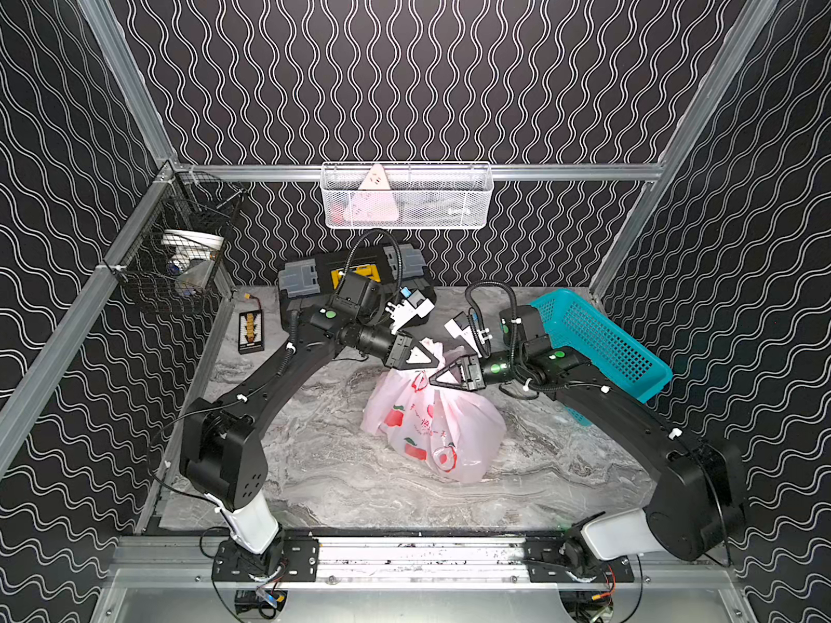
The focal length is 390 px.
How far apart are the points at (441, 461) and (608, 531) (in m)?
0.31
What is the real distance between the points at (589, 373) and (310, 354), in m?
0.41
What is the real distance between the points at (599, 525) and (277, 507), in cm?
61.6
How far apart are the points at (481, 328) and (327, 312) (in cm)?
29.5
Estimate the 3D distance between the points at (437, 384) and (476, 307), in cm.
16.3
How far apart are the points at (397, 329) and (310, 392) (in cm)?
41.9
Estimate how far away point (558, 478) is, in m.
0.86
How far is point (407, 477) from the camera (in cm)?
86.4
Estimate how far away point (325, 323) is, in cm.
59.2
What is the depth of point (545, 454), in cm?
90.0
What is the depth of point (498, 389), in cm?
70.2
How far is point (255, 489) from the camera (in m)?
0.50
